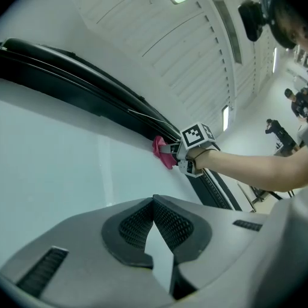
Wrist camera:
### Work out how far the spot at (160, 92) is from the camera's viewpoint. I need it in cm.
117.3 centimeters

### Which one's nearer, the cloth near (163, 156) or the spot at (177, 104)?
The cloth near (163, 156)

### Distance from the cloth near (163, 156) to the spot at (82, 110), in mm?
318 millimeters

